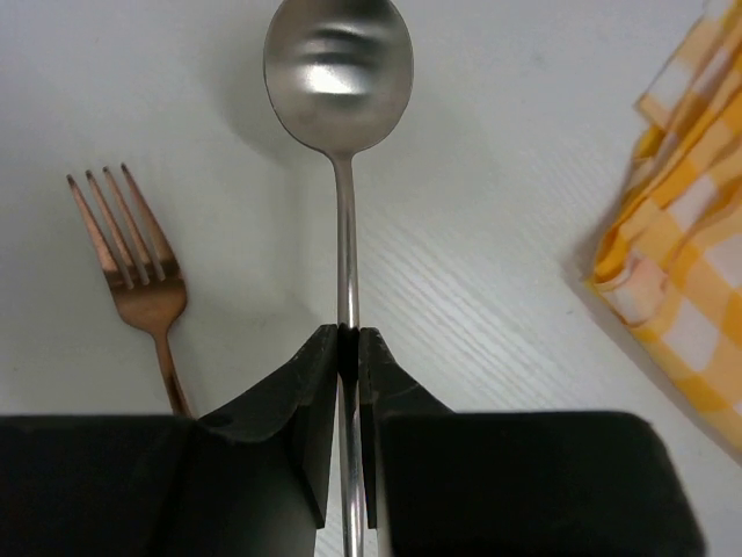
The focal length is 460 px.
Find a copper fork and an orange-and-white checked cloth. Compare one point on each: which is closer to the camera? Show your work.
Copper fork: at (151, 298), depth ~ 16.8 cm
Orange-and-white checked cloth: at (668, 261), depth ~ 20.3 cm
Comparison: 16.8 < 20.3
Closer: copper fork
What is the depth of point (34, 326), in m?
0.16
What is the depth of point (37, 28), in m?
0.16
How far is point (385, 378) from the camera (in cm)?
9.8
